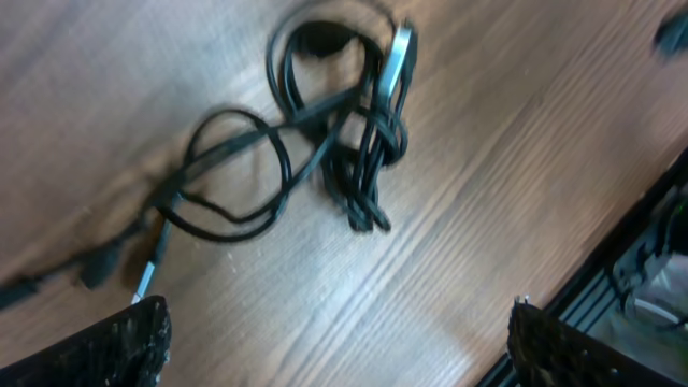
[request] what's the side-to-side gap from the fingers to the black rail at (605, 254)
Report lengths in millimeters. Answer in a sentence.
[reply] The lateral move that lines the hand up with the black rail at (605, 254) is 285 mm to the right.
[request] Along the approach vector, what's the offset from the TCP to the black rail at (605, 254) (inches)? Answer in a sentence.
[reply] The forward offset of the black rail at (605, 254) from the gripper's fingertips along the gripper's axis is 9.5 in.
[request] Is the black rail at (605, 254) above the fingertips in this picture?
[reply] Yes.
